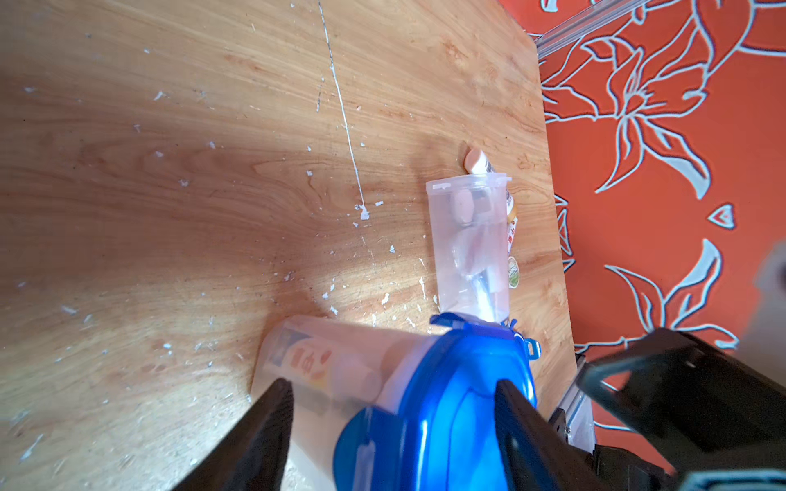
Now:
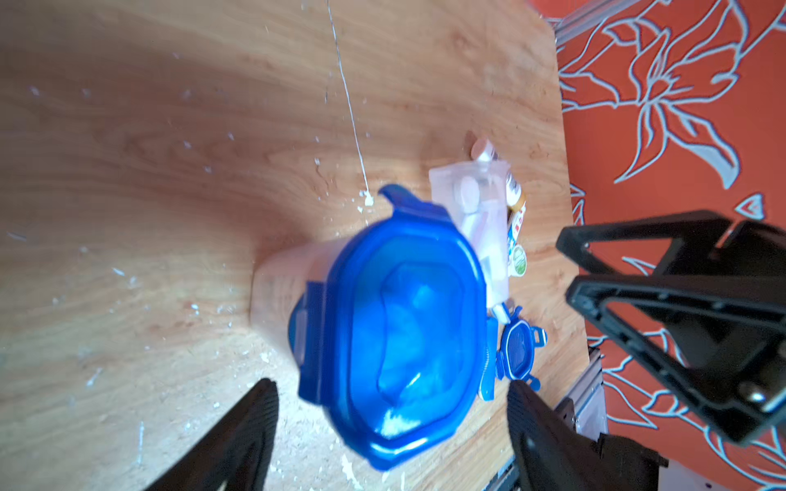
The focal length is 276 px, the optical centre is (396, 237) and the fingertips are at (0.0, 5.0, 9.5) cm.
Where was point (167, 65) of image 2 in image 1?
[136, 62]
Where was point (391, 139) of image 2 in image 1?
[386, 149]
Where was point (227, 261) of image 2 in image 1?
[207, 289]
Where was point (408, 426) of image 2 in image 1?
out of view
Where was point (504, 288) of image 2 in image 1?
[500, 302]
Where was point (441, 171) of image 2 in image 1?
[437, 184]
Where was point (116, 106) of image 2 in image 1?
[70, 108]
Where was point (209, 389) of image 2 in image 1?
[184, 444]
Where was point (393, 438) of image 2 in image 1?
out of view
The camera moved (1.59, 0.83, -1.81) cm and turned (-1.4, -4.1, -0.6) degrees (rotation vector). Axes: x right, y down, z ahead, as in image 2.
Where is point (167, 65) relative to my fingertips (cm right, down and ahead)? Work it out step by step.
Match in image 1: (136, 62)
Lens distortion: small
Without the rotation = (136, 62) rotated by (1.4, 4.1, 0.6) degrees = (169, 61)
Shift in y = 61 - 65 = -4 px, too small to triangulate
Depth ≈ 17.5 cm
Right of the camera ≈ -14.7 cm
Down from the camera ≈ -10.3 cm
Offset = (right, down, depth) - fingertips = (-14.7, -10.3, 17.5) - (0.0, 5.0, 9.5) = (-14.7, -15.3, 8.0) cm
Would the fingertips close on that exact spot? no
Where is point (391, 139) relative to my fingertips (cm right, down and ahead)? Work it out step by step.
Match in image 1: (386, 149)
Lens distortion: small
Without the rotation = (386, 149) rotated by (1.4, 4.1, 0.6) degrees = (407, 142)
Shift in x = 407 - 391 = 16 px
Pixels from centre = 407 - 396 = 11 px
Depth = (focal length · move right - pixels from centre · move ahead) / shift = (276 · 1.59 - 11 · (-1.81)) / 16 = (438.84 - (-19.91)) / 16 = 458.75 / 16 = 28.7 cm
Right of the camera ≈ -0.6 cm
Down from the camera ≈ -9.6 cm
Offset = (right, down, depth) - fingertips = (-0.6, -9.6, 28.7) - (0.0, 5.0, 9.5) = (-0.6, -14.6, 19.2) cm
Would the fingertips close on that exact spot? no
